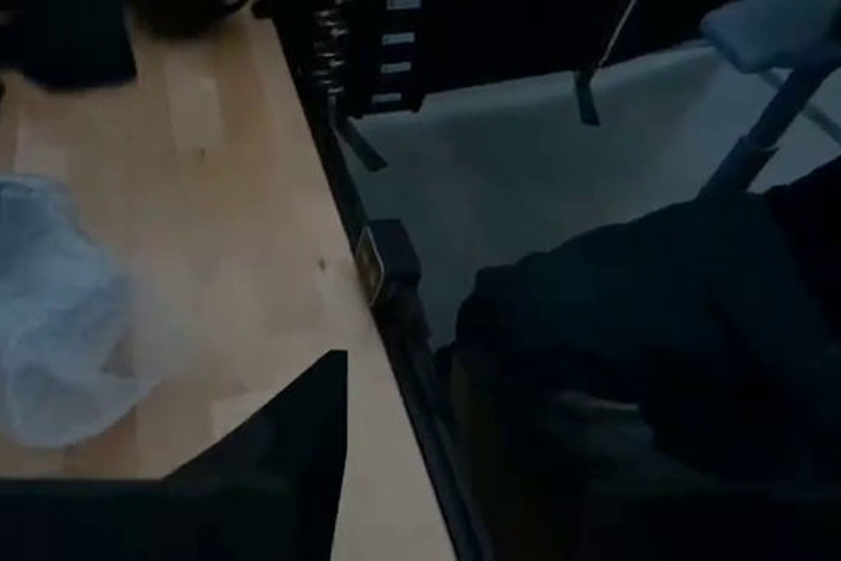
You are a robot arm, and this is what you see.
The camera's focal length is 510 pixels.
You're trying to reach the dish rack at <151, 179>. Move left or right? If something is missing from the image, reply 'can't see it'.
can't see it

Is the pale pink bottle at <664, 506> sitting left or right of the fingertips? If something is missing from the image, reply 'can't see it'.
can't see it

Can the camera see the wrap right now?
Yes.

